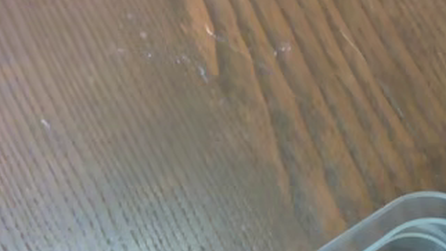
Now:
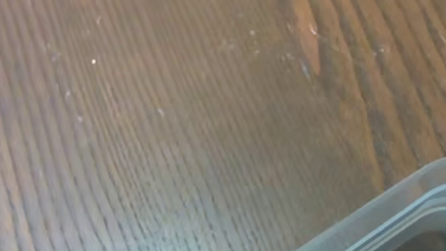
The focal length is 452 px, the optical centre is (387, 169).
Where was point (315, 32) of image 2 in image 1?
[211, 32]
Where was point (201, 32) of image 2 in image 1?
[86, 35]
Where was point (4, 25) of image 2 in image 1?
out of view
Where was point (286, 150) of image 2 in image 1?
[186, 157]
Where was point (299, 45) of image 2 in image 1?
[195, 46]
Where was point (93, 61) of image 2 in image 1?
out of view
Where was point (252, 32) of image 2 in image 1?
[144, 34]
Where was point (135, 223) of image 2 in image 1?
[22, 245]
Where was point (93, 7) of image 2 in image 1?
out of view
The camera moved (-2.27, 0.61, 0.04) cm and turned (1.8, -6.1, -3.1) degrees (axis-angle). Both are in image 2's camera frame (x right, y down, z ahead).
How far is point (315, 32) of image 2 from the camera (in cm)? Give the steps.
In image 1: (211, 32)
Lens distortion: small
Without the rotation = (211, 32) rotated by (-1.8, 6.1, 3.1) degrees = (273, 44)
Disparity in x = 273 - 315 = -42 px
Pixels from centre = 273 - 387 = -114 px
Depth = (focal length · move right - pixels from centre · move ahead) / disparity = (452 · (-2.27) - (-114) · 0.04) / (-42) = (-1026.04 - (-4.56)) / (-42) = -1021.48 / (-42) = 24.3 cm
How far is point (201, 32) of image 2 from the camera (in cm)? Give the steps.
In image 1: (86, 35)
Lens distortion: small
Without the rotation = (86, 35) rotated by (-1.8, 6.1, 3.1) degrees = (160, 44)
Disparity in x = 160 - 201 = -41 px
Pixels from centre = 160 - 387 = -227 px
Depth = (focal length · move right - pixels from centre · move ahead) / disparity = (452 · (-2.27) - (-227) · 0.04) / (-41) = (-1026.04 - (-9.08)) / (-41) = -1016.96 / (-41) = 24.8 cm
